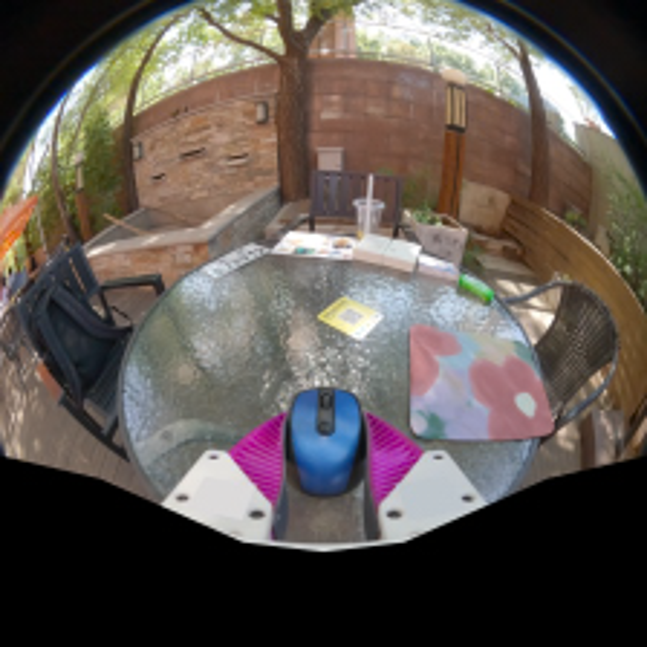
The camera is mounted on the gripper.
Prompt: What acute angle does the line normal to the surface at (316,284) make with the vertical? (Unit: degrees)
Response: 0

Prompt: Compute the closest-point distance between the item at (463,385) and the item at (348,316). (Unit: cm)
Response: 5.4

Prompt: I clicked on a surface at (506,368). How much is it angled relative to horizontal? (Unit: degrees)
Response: 0

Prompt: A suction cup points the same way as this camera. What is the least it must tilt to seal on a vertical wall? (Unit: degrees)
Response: 41

